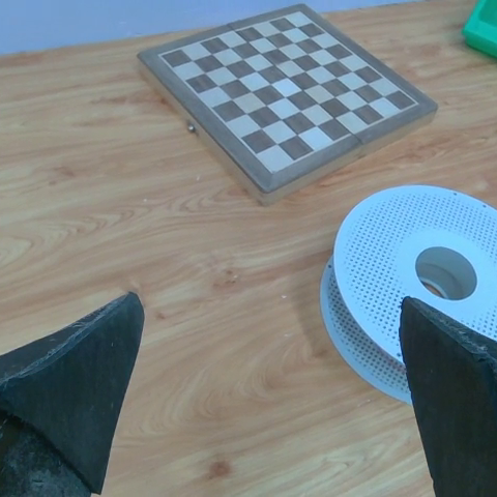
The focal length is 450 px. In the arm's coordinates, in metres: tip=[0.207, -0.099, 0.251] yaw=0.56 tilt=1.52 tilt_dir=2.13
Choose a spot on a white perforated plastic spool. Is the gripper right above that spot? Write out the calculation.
White perforated plastic spool: pixel (407, 220)
Spot straight below the gripper: (246, 458)
Offset right in the image: about 0.138 m
Offset up in the image: about 0.192 m
Image right, in the arm's axes = (cos(yaw), sin(yaw)) = (cos(0.56), sin(0.56)) = (0.847, 0.531)
Image up, in the arm's axes = (-sin(yaw), cos(yaw)) = (-0.531, 0.847)
Move = offset right * image right + offset up * image up = 0.138 * (0.847, 0.531) + 0.192 * (-0.531, 0.847) = (0.015, 0.236) m
New position = tip + move = (0.207, -0.099) + (0.015, 0.236) = (0.222, 0.137) m
Length of the move = sqrt(0.015^2 + 0.236^2) = 0.236 m
Lined up (within 0.02 m)? 0.236 >= 0.02, so no
